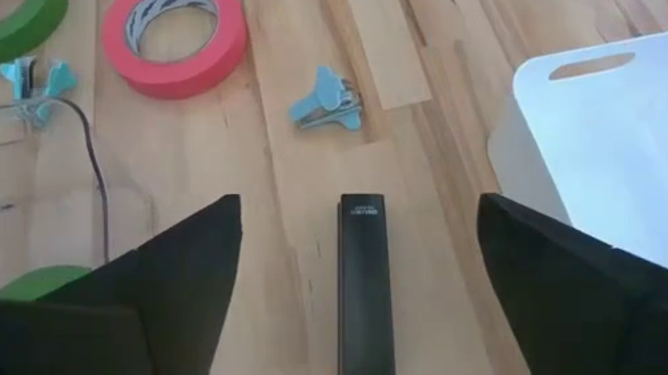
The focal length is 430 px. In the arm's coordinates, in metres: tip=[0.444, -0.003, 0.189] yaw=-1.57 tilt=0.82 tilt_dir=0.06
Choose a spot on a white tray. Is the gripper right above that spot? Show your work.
White tray: pixel (620, 154)
Where the gripper would land: (357, 290)
Gap right in the picture ≈ 0.198 m
Gap up in the picture ≈ 0.098 m
Picture right, in the arm's axes = (cos(yaw), sin(yaw)) = (cos(-1.57), sin(-1.57)) = (0.001, -1.000)
Picture up, in the arm's axes = (-sin(yaw), cos(yaw)) = (1.000, 0.001)
Move = gap right × picture right + gap up × picture up = 0.198 × (0.001, -1.000) + 0.098 × (1.000, 0.001) = (0.098, -0.198) m
Goal = tip + move = (0.444, -0.003) + (0.098, -0.198) = (0.542, -0.201) m
Distance to move = √(0.098² + (-0.198)²) = 0.221 m
Lined up (within 0.02 m)? 0.221 ≥ 0.02, so no
